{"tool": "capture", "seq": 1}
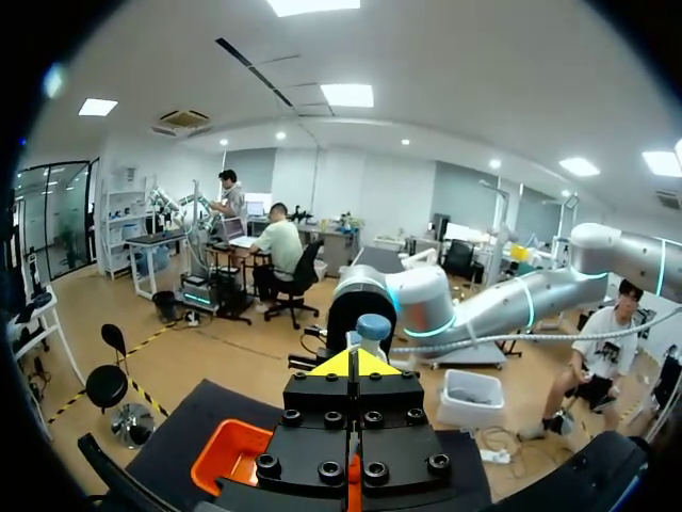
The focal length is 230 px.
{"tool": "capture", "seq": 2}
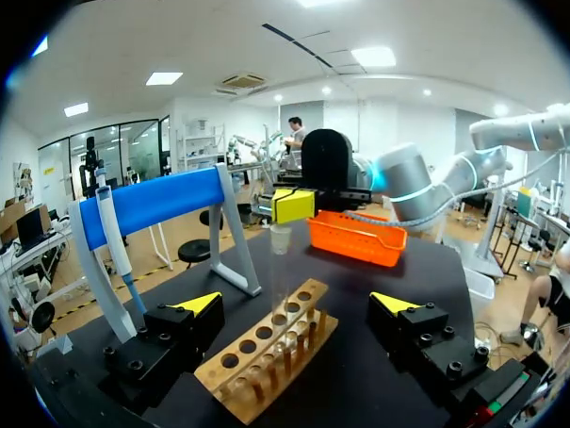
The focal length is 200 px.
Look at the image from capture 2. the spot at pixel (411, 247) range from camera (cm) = 57
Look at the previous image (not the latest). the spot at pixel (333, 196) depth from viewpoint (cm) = 476
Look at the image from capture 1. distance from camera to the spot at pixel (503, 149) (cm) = 273
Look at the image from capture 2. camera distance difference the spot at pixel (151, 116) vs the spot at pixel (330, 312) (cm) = 391
